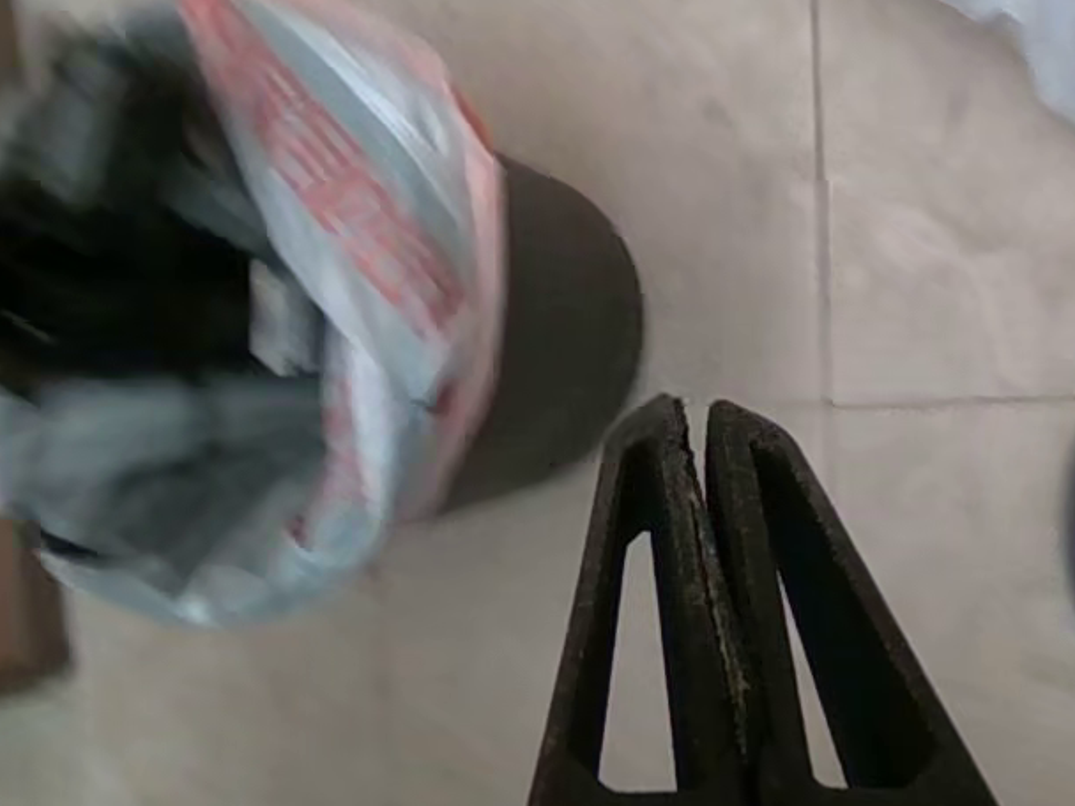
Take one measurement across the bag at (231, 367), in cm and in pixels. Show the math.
Physical span ≈ 26.2 cm
Endpoints: (117, 599), (398, 33)
Apparent span = √((398 − 117)² + (599 − 33)²) = 632 px
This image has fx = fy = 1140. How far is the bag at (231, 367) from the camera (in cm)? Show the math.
Distance = focal length × physical span ÷ apparent span = 1140 × 26.2 ÷ 632 = 47.3 cm
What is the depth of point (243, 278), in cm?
46.4
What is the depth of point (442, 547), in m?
0.734
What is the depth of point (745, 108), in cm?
61.6
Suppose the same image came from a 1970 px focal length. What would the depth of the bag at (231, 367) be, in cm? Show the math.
Distance = focal length × physical span ÷ apparent span = 1970 × 26.2 ÷ 632 = 81.7 cm
